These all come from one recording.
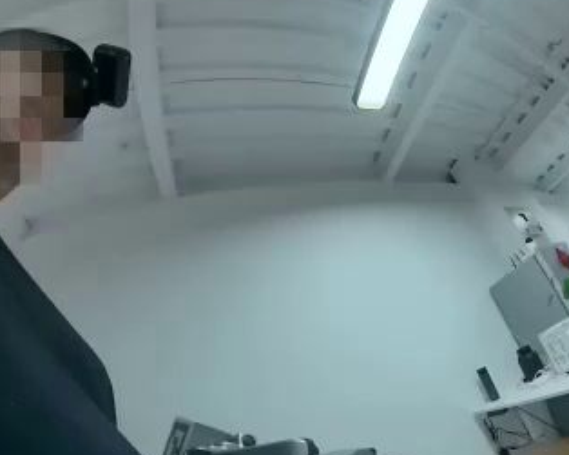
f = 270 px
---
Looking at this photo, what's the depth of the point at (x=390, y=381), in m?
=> 1.24 m
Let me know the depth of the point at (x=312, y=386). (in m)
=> 1.23 m
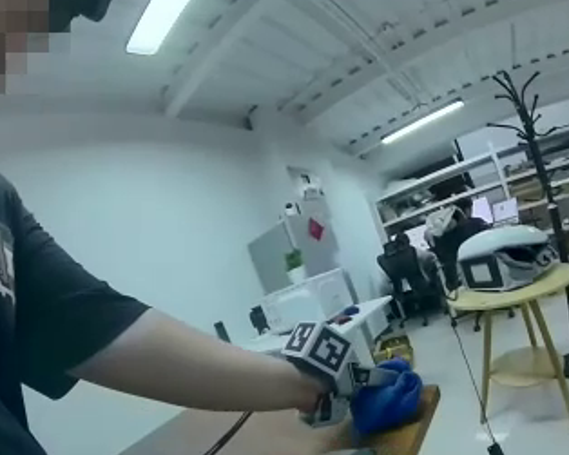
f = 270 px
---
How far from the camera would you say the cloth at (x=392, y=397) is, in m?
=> 0.34 m
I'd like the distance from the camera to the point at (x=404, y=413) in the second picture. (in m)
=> 0.33 m
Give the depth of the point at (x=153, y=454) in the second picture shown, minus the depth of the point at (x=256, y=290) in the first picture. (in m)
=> -0.95 m
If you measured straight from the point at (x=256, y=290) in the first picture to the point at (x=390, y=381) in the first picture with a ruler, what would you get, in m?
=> 0.92 m
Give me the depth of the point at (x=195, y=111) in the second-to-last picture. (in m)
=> 1.84 m
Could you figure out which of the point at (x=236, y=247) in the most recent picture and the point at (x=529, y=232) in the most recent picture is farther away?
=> the point at (x=236, y=247) in the most recent picture
